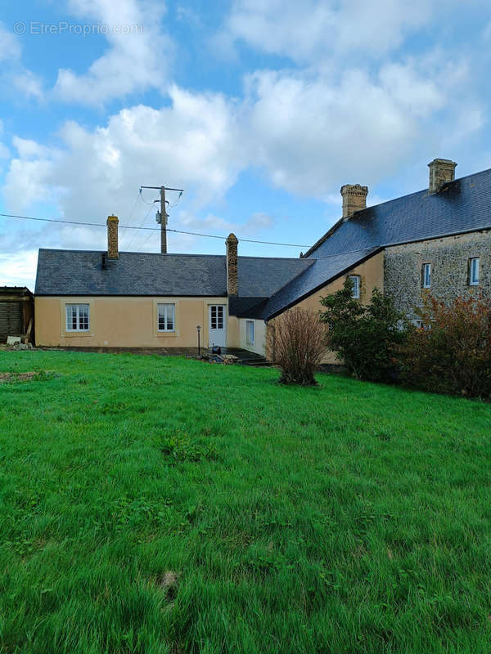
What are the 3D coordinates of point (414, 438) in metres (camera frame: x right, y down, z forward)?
(2.57, 1.70, 6.29)

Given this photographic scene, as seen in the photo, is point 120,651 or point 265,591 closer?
point 120,651

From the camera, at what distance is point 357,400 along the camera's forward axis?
31.8 feet

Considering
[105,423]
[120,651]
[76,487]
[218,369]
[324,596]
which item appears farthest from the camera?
[218,369]

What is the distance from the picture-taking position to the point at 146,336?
2391 centimetres

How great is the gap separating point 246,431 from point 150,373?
6.19 m

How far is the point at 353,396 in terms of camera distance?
1025 cm

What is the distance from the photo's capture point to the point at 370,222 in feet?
88.9

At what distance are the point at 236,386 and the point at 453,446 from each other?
5685 millimetres

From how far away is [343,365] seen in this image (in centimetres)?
1933

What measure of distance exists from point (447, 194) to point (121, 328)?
63.3 ft

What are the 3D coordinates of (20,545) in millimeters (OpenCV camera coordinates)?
(-1664, 1616, 3049)

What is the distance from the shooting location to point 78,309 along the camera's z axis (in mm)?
23047

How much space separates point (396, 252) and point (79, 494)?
21.4 m

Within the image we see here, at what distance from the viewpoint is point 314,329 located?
472 inches

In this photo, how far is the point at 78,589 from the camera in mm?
2600

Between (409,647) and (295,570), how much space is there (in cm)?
85

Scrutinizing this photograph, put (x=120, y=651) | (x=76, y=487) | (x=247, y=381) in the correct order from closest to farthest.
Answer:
(x=120, y=651), (x=76, y=487), (x=247, y=381)

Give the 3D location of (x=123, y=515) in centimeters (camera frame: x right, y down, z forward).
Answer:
(-104, 162, 354)

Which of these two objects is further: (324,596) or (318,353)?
(318,353)

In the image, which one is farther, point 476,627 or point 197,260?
point 197,260

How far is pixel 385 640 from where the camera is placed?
7.66 feet

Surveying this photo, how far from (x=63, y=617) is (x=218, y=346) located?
22.5 m
